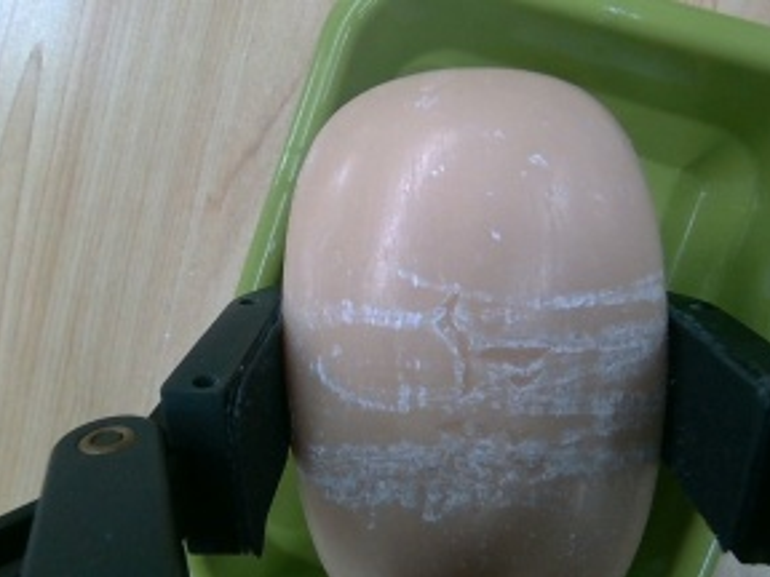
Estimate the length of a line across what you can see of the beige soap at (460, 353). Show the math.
Actual span: about 4.9 cm
Opposite edges: (287, 353), (664, 353)
Span in the image = 664 - 287 = 377 px
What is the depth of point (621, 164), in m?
0.072
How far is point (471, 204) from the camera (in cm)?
6.6
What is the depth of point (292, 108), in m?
0.133
